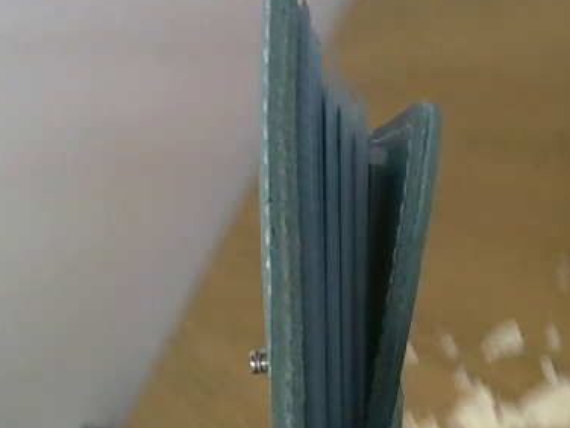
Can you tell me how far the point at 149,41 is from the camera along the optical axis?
69.3 centimetres

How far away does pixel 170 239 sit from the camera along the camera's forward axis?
28.55 inches

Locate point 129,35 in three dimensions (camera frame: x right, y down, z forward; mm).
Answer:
(-167, -192, 682)

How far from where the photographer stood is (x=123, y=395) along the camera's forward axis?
2.358 feet

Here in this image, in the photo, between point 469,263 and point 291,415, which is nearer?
point 291,415

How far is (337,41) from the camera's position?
0.724 metres

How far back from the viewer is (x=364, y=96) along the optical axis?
0.613 m

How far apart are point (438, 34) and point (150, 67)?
321 mm

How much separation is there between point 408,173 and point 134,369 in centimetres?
69.7

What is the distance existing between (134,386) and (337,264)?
70.3cm

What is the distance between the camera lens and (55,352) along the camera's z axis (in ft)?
2.223

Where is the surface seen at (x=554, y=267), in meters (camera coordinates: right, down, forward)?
(0.164, 0.032, 0.347)

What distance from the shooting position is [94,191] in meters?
0.680

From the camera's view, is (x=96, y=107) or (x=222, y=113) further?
(x=222, y=113)

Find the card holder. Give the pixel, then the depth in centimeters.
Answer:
[334, 334], 7.8 centimeters

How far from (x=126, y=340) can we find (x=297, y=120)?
684mm

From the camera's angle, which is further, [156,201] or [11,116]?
[156,201]

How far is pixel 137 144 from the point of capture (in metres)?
0.696
